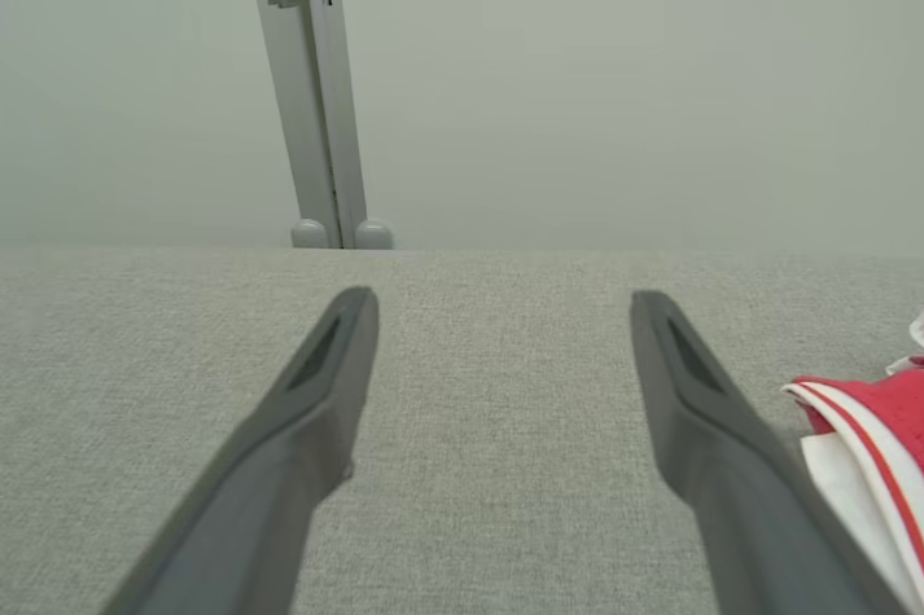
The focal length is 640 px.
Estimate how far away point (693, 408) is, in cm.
8.0
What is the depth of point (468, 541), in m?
0.222
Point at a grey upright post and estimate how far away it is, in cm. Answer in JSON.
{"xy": [301, 25], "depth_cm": 61.2}
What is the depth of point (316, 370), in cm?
9.2
